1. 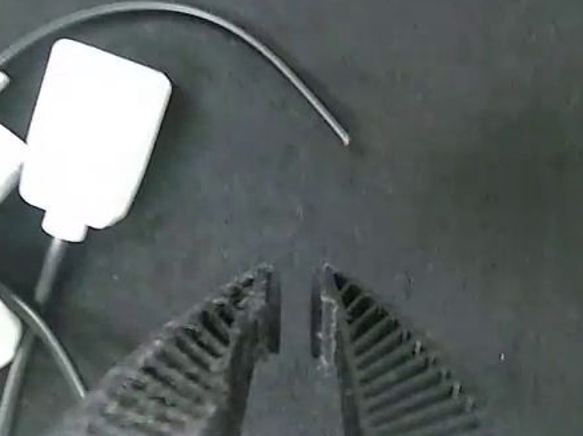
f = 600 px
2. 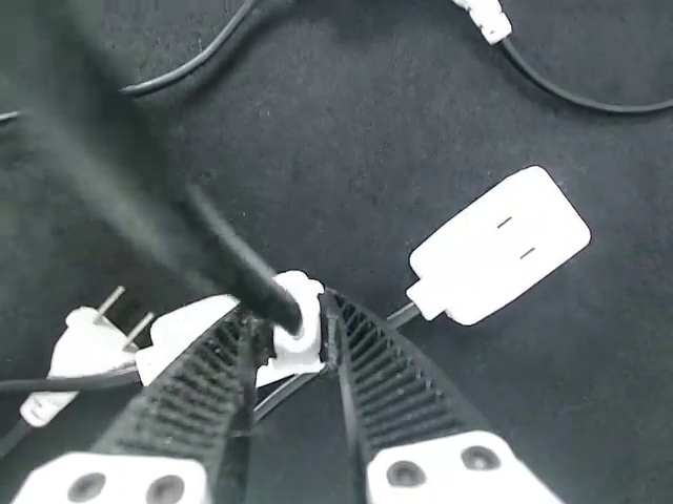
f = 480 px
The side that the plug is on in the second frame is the right.
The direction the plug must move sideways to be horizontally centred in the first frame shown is right.
